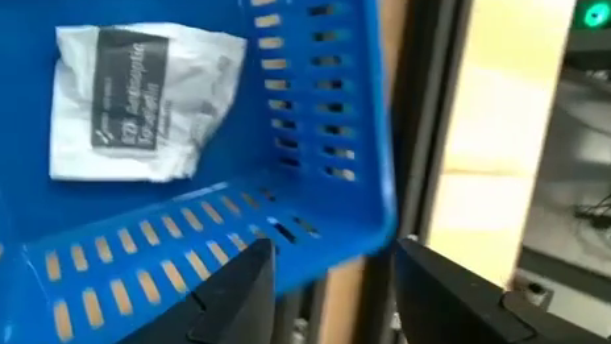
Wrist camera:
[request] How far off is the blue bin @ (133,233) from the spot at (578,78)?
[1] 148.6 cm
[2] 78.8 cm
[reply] 1
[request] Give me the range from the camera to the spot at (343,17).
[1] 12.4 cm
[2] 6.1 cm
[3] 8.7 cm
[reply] 1
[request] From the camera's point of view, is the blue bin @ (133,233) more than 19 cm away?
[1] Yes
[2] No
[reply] 2
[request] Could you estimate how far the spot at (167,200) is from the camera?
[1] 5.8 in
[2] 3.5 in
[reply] 1
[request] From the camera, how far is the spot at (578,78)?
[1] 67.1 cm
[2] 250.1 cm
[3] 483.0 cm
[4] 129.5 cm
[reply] 4
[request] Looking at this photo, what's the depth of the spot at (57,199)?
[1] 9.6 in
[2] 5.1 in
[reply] 2
